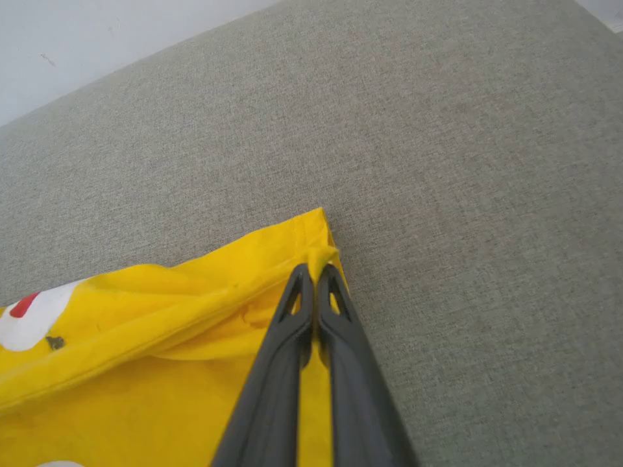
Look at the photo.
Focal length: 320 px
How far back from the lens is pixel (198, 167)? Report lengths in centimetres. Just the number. 22.3
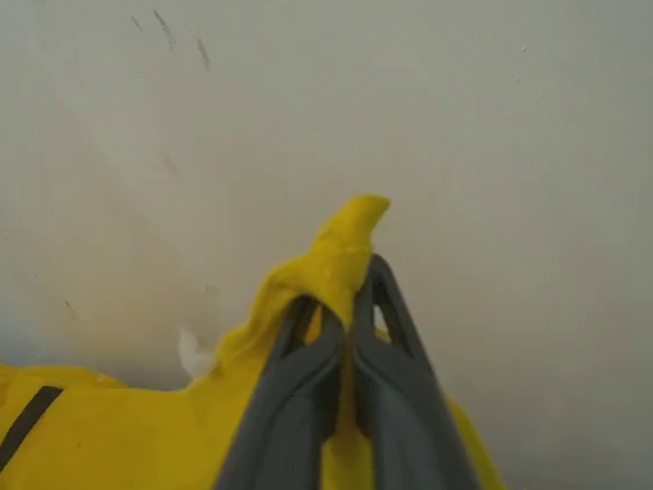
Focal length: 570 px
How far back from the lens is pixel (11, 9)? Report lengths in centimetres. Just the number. 26.8
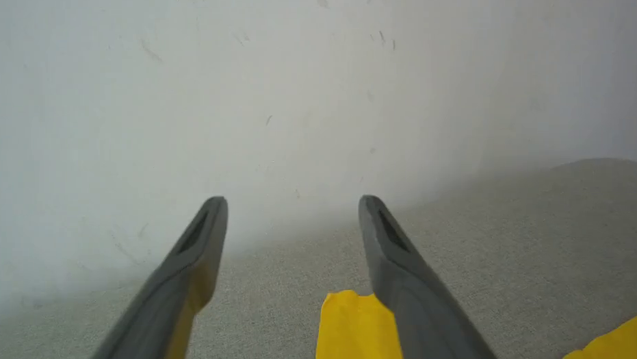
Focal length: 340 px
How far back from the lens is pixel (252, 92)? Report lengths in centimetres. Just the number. 41.7
